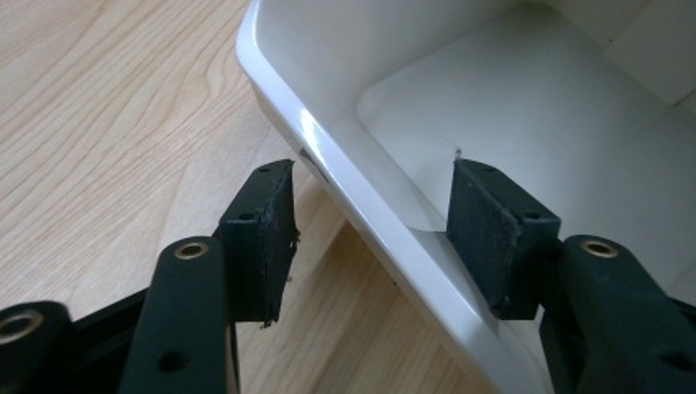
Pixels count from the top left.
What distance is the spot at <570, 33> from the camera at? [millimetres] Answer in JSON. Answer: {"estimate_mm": 175}
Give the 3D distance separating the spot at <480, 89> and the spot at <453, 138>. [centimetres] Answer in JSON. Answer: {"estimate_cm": 3.2}
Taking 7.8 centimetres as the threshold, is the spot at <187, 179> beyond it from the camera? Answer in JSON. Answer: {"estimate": true}
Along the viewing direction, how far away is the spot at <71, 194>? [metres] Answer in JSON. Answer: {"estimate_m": 0.133}
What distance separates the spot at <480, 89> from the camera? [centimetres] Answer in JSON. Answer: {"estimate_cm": 16.1}
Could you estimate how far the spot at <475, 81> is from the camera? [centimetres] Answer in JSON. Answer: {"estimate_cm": 16.3}
